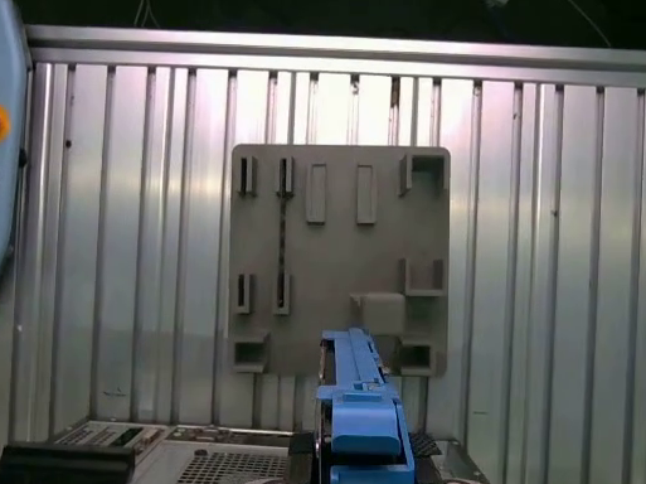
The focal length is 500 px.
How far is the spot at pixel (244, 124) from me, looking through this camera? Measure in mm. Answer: 494 millimetres
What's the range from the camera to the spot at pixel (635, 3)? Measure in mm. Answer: 1338 millimetres
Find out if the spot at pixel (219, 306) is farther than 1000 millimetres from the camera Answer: nope
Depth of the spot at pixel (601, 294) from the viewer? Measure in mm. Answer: 478 millimetres
